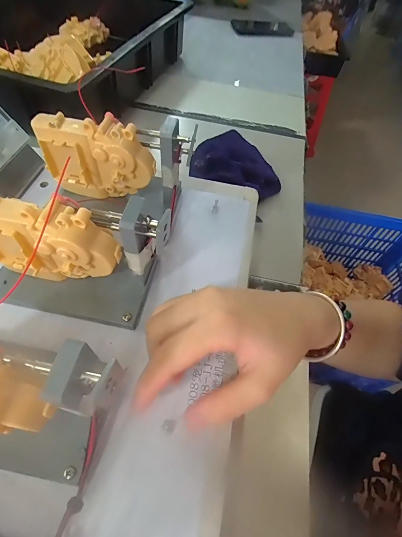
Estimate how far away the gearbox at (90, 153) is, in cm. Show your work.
Edges: (43, 156), (153, 156)
Real span ≈ 9.8 cm
Span in the image = 153 − 43 = 110 px
Focal length ≈ 290 px
Depth = focal length × real span ÷ span in the image = 290 × 9.8 ÷ 110 = 25.8 cm
